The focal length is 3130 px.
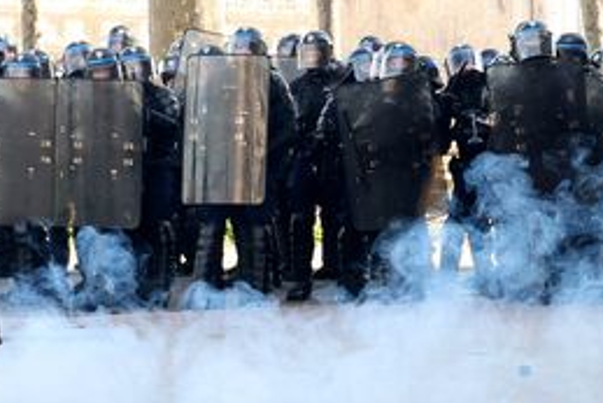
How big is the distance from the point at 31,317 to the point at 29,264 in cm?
275

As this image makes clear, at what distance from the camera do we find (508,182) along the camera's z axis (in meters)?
21.4

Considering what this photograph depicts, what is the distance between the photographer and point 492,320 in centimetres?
1951

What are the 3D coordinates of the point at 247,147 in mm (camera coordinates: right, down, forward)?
(-375, -375, 21919)

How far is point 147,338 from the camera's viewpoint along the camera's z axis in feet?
59.3

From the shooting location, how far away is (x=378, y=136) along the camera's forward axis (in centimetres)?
2181

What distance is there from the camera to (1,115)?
22.7 metres

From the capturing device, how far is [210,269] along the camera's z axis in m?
22.2

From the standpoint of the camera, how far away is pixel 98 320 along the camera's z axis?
19749 millimetres

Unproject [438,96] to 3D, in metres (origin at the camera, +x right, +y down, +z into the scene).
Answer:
(0.97, -0.74, 22.09)

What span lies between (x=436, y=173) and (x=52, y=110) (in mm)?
2839

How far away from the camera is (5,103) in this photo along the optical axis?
22.7 m

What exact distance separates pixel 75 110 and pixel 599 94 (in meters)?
3.97

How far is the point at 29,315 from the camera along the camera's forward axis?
67.4ft

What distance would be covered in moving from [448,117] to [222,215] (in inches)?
68.8

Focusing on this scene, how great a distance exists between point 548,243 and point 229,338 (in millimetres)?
4214

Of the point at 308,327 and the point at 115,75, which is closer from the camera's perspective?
the point at 308,327

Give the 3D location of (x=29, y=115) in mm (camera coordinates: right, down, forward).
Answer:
(-1974, -624, 22670)

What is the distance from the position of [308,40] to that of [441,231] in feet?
5.81
